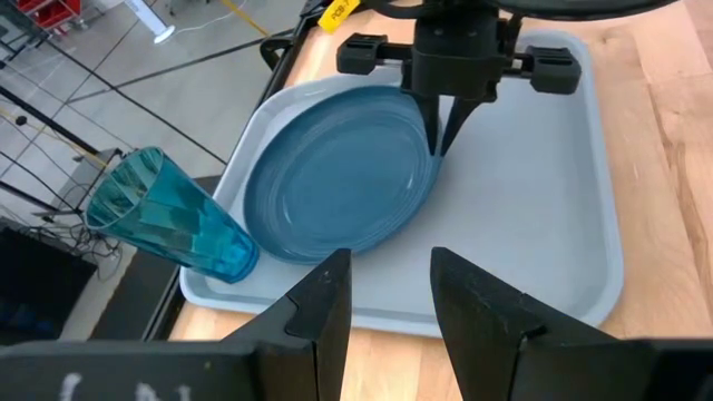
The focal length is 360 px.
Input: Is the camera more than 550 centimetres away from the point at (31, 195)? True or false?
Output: False.
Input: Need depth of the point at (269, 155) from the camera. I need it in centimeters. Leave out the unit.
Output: 47.8
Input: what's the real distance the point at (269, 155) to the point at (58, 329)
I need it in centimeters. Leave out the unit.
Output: 205.4
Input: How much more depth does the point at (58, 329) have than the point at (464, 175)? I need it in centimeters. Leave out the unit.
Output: 143.2
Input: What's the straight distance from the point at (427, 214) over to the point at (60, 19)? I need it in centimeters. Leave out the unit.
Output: 585.0
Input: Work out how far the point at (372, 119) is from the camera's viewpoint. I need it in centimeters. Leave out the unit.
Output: 45.6
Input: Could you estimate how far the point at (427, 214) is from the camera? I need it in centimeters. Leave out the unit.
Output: 36.6
